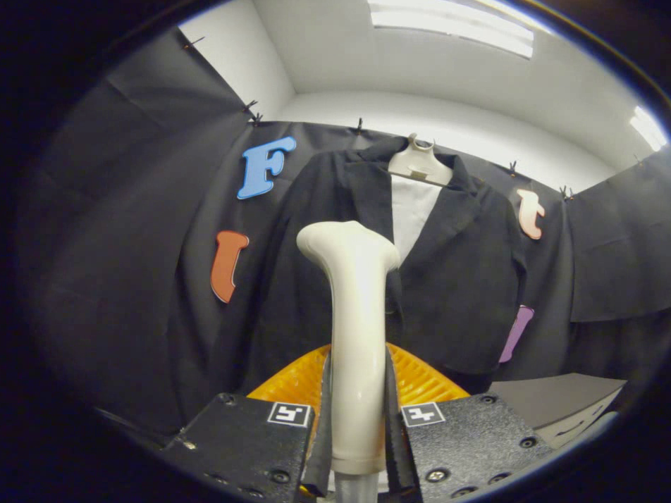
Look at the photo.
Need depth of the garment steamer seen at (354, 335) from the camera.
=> Seen from the camera, the garment steamer seen at (354, 335) lies at a depth of 11.5 centimetres.
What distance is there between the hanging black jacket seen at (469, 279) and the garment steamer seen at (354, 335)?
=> The distance separating the hanging black jacket seen at (469, 279) and the garment steamer seen at (354, 335) is roughly 24.2 centimetres.
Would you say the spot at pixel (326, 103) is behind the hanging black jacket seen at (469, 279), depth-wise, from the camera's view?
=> Yes.
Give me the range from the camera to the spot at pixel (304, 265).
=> The range from the camera to the spot at pixel (304, 265) is 30.0 centimetres.
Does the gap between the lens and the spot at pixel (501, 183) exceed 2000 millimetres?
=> No.
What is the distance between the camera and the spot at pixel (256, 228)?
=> Along the camera's viewing axis, the spot at pixel (256, 228) is 83.7 centimetres out.
